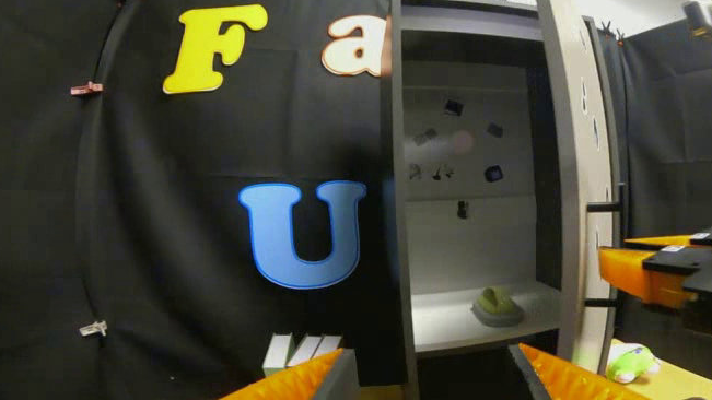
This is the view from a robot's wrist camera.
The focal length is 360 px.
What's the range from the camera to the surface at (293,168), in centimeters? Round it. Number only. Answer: 93
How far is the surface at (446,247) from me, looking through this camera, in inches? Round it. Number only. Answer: 33
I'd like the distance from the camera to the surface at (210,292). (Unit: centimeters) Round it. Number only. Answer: 89
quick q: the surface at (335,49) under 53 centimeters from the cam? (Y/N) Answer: N
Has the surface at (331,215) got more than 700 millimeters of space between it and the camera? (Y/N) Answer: Y
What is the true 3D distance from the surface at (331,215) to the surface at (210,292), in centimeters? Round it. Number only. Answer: 42
